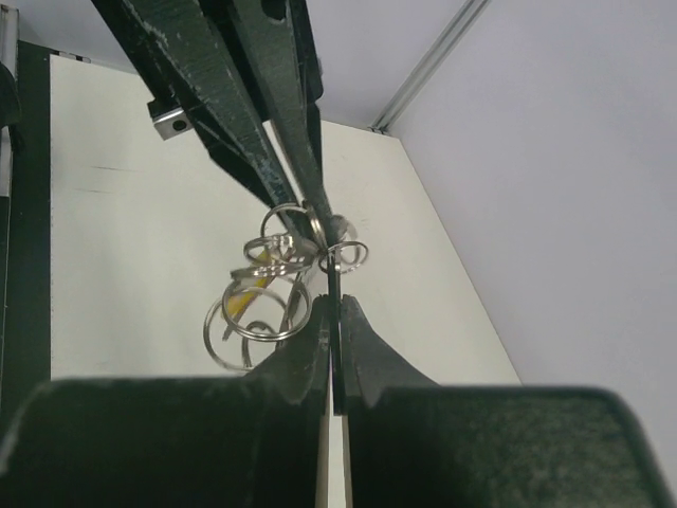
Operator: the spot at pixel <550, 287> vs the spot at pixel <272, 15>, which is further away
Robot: the spot at pixel <550, 287>
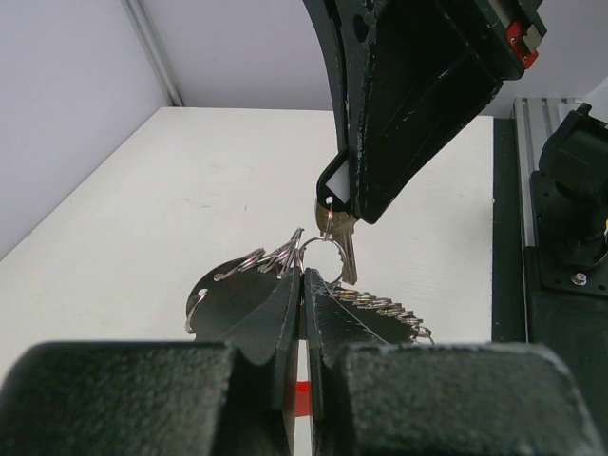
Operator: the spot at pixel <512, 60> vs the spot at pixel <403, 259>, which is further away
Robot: the spot at pixel <403, 259>
